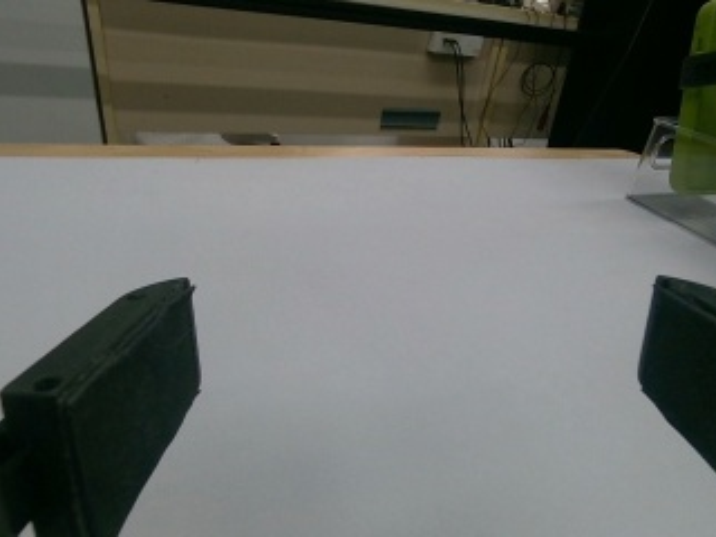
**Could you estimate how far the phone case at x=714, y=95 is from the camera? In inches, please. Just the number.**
14.8

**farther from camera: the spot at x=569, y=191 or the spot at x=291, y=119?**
spot at x=291, y=119

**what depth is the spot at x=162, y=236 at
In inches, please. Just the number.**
11.3

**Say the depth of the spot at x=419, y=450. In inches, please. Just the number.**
6.9

